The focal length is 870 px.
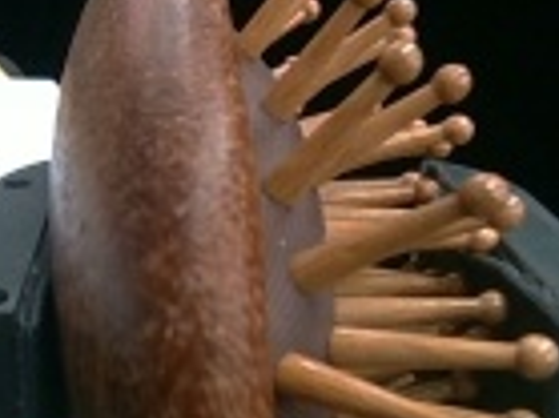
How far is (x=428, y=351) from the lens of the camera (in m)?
0.090

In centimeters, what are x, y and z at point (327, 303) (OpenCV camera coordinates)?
(0.5, 1.0, 9.5)

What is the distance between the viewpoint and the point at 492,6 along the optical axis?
119.1 cm

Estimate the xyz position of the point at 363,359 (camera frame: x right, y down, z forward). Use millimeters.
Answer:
(8, 15, 91)

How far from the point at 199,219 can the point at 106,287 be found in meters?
0.010

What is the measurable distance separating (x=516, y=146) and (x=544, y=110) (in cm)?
6.0

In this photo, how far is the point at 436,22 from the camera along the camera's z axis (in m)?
1.239

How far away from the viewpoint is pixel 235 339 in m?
0.070

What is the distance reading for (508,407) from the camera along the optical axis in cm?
9.1

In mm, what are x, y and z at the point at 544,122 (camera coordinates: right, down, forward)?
(337, -113, 1182)

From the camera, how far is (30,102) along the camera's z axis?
1.797 feet

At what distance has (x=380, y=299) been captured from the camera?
0.316ft

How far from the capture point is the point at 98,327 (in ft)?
0.243

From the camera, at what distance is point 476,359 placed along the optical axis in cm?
8.8
